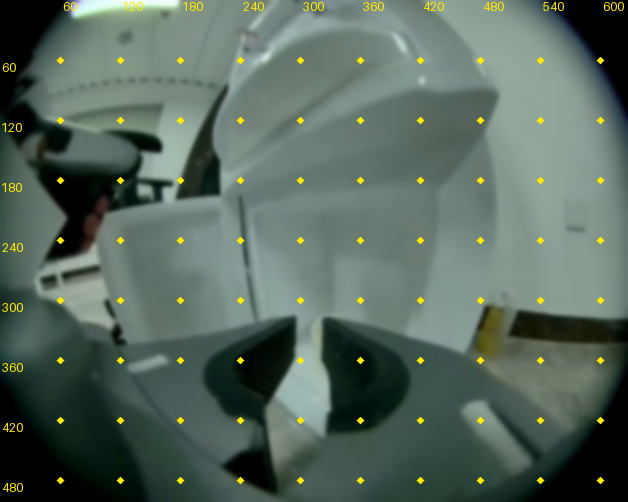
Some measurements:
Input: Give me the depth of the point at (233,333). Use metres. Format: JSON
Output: {"result_m": 0.065}
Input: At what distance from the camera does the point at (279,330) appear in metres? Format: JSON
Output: {"result_m": 0.076}
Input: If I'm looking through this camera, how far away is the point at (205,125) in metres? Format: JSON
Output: {"result_m": 0.785}
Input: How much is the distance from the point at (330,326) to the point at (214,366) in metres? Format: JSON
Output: {"result_m": 0.071}
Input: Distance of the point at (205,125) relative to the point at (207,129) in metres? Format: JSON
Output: {"result_m": 0.053}
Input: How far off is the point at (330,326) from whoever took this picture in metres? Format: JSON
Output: {"result_m": 0.091}
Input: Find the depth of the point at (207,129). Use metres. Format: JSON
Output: {"result_m": 0.801}
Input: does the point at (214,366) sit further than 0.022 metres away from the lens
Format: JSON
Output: {"result": true}
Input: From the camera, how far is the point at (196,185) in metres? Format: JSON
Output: {"result_m": 0.819}
